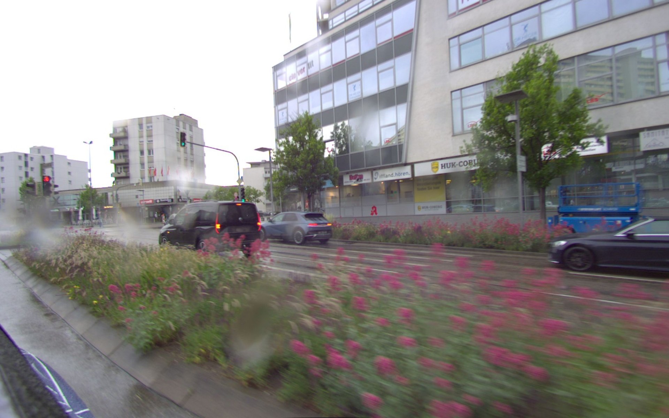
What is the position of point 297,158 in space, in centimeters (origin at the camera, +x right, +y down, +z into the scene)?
(-243, -362, 2633)

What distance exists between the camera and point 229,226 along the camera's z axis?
10.5 metres

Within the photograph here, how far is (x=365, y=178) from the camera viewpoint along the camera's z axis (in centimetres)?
2887

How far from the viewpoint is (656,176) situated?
58.9ft

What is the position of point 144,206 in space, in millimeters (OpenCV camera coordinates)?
(-35840, -223, 67327)

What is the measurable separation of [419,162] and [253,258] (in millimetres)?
17714

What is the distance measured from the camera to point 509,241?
12.9 meters

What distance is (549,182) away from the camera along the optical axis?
16.8 metres

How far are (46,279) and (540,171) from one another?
18.7 m

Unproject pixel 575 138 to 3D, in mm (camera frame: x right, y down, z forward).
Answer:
(11742, -3198, 16603)

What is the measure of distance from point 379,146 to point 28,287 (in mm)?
22897

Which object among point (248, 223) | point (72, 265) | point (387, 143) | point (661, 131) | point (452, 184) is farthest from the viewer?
point (387, 143)

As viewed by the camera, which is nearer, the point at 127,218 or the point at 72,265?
the point at 72,265

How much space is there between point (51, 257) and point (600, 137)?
23.4 metres

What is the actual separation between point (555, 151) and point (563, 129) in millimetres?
1999

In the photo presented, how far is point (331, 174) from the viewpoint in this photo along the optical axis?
27842 millimetres

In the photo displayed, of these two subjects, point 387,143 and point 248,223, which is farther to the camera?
point 387,143

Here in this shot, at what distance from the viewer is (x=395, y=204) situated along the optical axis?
94.4 ft

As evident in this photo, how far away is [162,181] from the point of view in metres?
78.5

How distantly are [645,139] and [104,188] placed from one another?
8807 centimetres

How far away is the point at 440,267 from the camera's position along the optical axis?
8.88 m

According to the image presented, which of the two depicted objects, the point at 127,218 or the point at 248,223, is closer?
the point at 248,223

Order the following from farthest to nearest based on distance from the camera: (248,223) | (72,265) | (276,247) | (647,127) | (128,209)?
(128,209)
(647,127)
(276,247)
(248,223)
(72,265)
